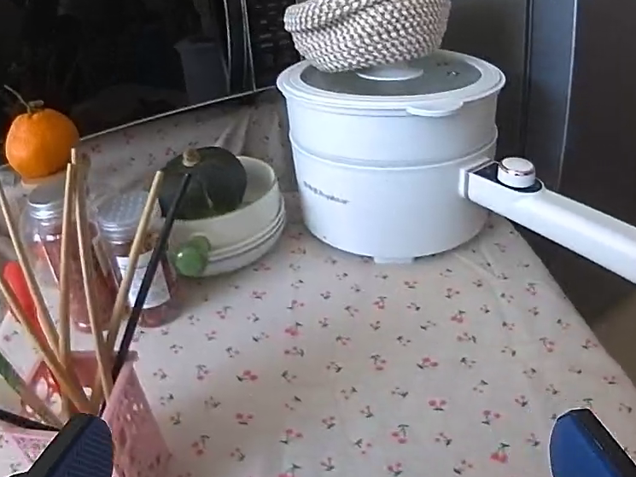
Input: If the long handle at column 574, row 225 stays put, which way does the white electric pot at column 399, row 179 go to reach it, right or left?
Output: right
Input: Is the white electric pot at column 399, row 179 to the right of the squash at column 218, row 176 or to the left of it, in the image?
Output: right
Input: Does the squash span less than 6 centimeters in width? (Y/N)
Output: N
